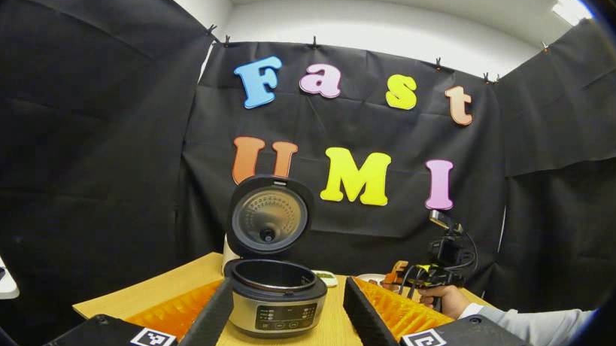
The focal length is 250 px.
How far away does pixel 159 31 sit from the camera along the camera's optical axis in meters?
0.80

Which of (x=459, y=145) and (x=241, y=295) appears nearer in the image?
(x=241, y=295)

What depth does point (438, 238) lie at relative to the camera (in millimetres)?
1107

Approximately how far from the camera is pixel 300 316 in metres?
0.39

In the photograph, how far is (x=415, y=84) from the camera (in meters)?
1.23

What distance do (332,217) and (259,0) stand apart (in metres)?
2.57

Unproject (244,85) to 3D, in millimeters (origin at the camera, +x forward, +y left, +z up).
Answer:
(1220, 351, 557)

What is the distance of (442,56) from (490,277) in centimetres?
171.5

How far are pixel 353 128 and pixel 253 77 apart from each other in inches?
25.14

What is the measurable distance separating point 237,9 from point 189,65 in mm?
1556

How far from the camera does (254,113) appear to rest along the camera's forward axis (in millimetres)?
1212

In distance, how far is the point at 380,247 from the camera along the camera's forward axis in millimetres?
1123

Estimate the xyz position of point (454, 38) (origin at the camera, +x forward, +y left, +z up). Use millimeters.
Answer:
(1584, -1384, 1437)

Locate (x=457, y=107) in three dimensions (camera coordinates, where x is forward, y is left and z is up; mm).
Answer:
(1197, -908, 458)

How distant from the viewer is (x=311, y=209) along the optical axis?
24.17 inches

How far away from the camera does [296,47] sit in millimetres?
1253

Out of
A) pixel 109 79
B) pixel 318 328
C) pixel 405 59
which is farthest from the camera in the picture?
pixel 405 59

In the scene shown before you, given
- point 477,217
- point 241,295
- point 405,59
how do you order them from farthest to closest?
point 405,59 → point 477,217 → point 241,295

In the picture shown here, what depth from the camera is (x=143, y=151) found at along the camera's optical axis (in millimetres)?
884

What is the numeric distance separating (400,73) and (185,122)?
1251 mm

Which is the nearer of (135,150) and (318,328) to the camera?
(318,328)

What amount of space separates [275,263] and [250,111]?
926 mm
